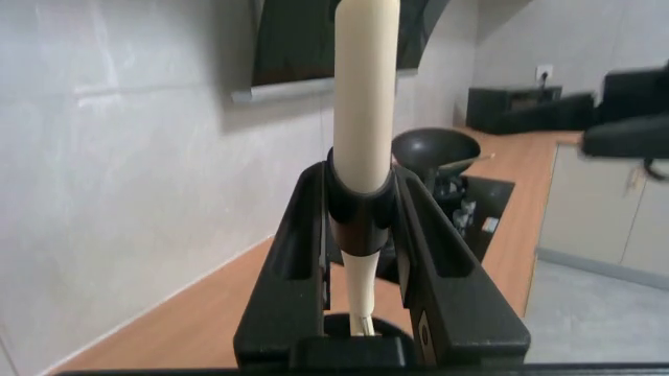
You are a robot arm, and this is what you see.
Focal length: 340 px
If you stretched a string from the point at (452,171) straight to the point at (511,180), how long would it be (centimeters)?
30.4
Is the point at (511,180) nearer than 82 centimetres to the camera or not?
no
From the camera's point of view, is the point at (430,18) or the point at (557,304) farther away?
point at (557,304)
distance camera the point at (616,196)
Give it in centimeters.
170.2
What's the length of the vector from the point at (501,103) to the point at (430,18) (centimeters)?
87.8
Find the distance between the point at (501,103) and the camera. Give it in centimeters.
169.1
